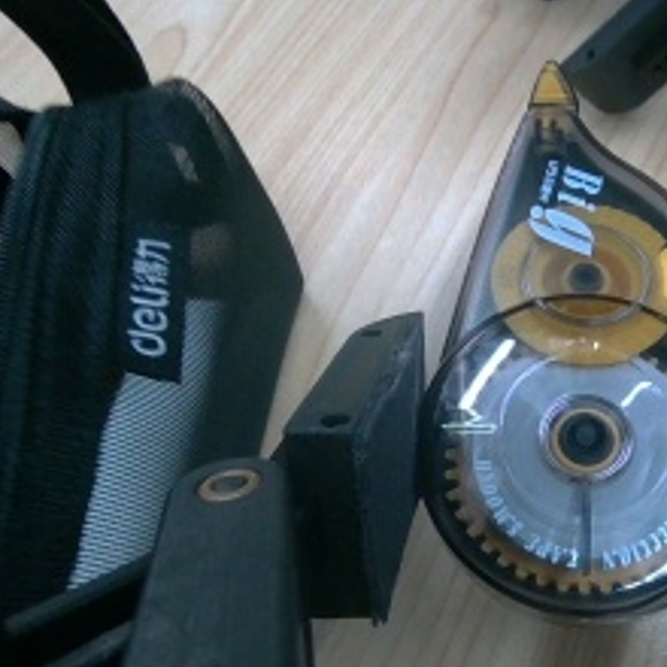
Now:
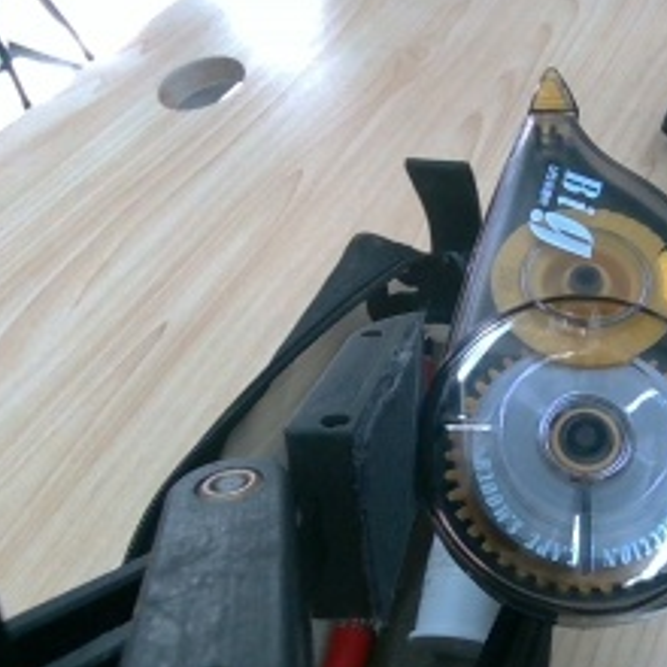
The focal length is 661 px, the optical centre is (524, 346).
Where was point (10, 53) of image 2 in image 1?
out of view
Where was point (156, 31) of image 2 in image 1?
out of view
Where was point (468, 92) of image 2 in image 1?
out of view
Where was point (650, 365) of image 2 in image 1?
moved
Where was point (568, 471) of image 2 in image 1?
moved
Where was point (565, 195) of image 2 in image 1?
moved
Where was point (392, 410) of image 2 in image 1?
on the gripper
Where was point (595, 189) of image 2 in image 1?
moved
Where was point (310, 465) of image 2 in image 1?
on the gripper
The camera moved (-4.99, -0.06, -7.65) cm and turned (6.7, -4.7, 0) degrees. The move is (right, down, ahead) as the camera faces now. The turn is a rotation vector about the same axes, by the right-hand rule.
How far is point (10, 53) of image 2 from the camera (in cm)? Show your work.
Same point in image 1: out of view, so can't triangulate
Depth by eye ≈ 132.7 cm
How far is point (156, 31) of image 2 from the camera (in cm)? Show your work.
Same point in image 1: out of view, so can't triangulate
Depth by eye ≈ 40.8 cm
